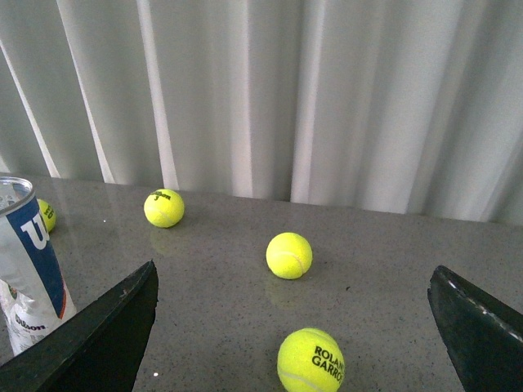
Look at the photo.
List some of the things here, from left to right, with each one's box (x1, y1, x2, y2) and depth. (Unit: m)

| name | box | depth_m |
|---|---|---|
| yellow tennis ball | [38, 199, 56, 233] | 0.551 |
| yellow tennis ball | [144, 189, 185, 228] | 0.551 |
| yellow tennis ball | [266, 233, 312, 279] | 0.453 |
| yellow tennis ball | [277, 327, 345, 392] | 0.316 |

